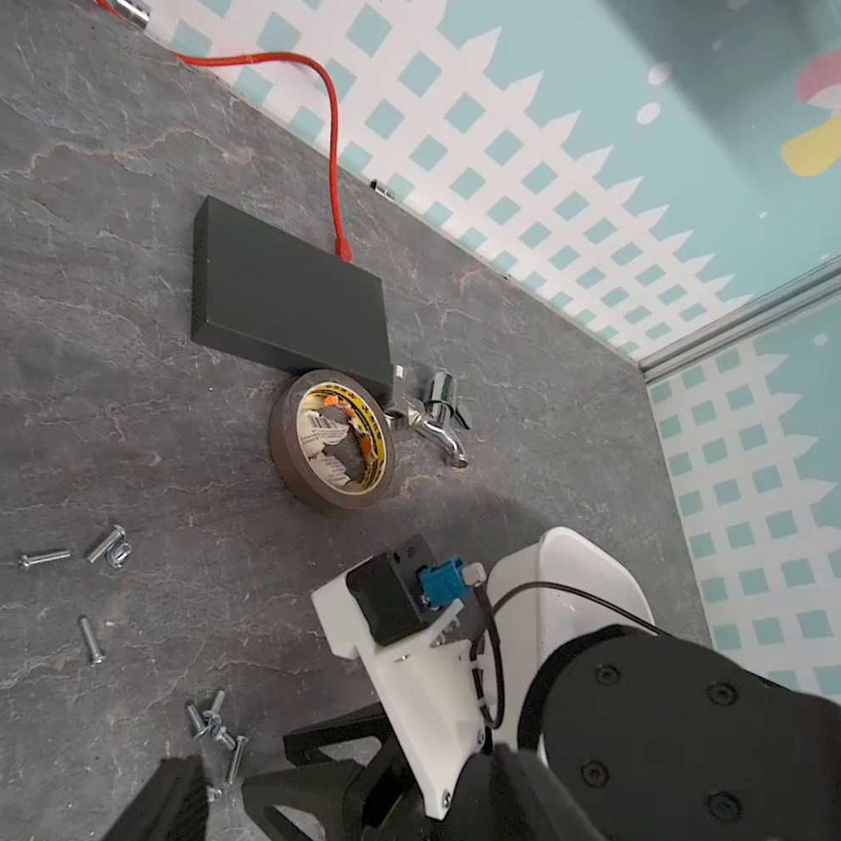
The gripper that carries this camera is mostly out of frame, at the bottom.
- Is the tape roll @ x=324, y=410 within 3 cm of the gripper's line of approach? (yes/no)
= no
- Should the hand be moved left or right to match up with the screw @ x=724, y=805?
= right
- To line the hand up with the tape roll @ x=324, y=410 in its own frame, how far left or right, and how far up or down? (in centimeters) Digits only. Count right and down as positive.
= -1.0, 6.4
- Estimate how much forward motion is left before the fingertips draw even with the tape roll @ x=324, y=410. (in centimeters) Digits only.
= 33.1
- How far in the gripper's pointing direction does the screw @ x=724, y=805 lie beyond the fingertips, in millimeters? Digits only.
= 26
